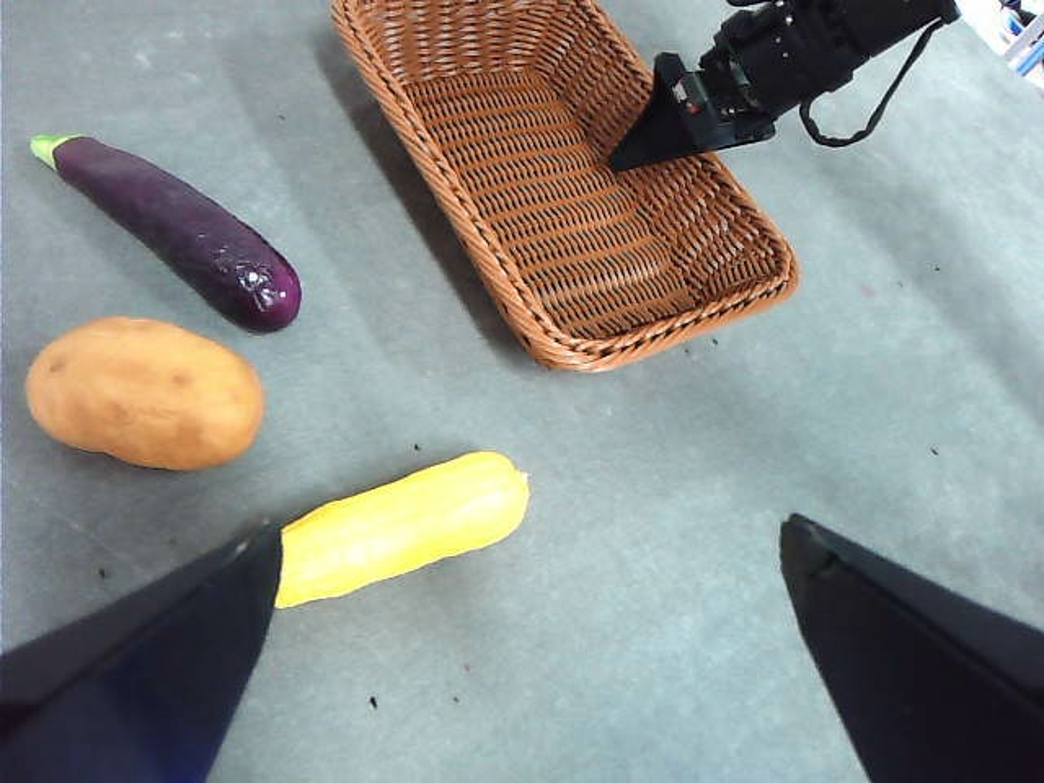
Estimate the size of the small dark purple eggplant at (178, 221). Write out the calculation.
Actual size ≈ 15.5 cm
Edge pixels: (78, 136), (292, 318)
Apparent size = √((292 − 78)² + (318 − 136)²) = 281 px
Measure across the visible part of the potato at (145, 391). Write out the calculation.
Actual size ≈ 6.0 cm
Edge pixels: (126, 461), (165, 323)
Apparent size = √((165 − 126)² + (461 − 323)²) = 143 px
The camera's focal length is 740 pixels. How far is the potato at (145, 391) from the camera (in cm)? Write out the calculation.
Distance from the camera = focal length × actual size / apparent size = 740 × 6.0 / 143 = 31.0 cm
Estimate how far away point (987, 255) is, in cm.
64.1
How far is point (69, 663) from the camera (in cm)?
8.3
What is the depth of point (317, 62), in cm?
51.1
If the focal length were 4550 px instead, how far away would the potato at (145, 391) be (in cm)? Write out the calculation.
Distance from the camera = focal length × actual size / apparent size = 4550 × 6.0 / 143 = 190.9 cm
